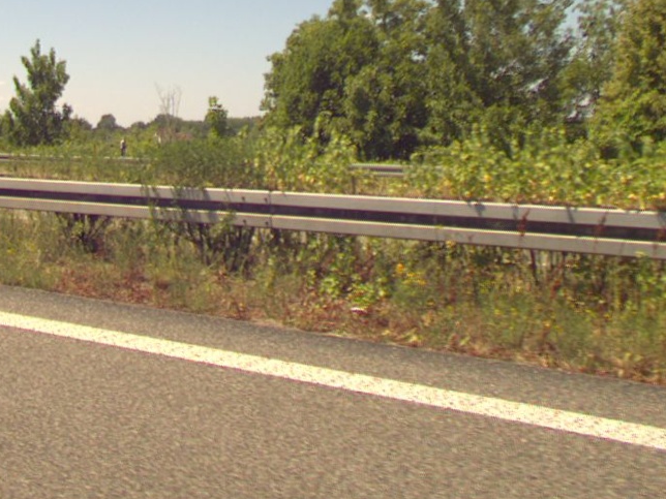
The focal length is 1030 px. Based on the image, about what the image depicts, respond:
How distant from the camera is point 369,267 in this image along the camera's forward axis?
8.57 meters

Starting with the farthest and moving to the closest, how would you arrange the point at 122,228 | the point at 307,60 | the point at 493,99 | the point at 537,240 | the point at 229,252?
1. the point at 307,60
2. the point at 493,99
3. the point at 122,228
4. the point at 229,252
5. the point at 537,240

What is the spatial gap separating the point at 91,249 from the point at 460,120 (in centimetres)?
2632

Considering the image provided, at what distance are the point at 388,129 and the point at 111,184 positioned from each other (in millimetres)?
25409

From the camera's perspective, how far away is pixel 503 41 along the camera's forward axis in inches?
1376

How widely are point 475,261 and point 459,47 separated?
27.7 meters

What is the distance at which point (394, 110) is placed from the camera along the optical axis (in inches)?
1368

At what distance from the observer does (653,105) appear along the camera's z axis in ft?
98.8

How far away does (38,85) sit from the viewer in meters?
43.6

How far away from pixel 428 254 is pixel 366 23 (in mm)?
28871

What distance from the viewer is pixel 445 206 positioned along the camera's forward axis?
7.97 meters

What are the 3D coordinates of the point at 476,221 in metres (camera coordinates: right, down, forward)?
(0.99, -0.22, 7.94)

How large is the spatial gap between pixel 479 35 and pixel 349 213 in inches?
1061

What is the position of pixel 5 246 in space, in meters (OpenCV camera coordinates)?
(-3.22, 0.02, 9.97)

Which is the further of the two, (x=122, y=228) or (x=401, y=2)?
(x=401, y=2)

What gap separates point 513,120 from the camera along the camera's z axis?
1309 inches

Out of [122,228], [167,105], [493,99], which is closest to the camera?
[122,228]

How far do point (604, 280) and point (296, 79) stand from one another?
29606mm

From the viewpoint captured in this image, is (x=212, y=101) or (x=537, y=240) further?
(x=212, y=101)

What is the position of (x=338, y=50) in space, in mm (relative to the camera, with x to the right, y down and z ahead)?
(221, -6641, 35905)

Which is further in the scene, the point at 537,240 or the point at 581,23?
the point at 581,23

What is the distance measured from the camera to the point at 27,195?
10.1m

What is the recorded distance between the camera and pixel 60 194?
9.79m
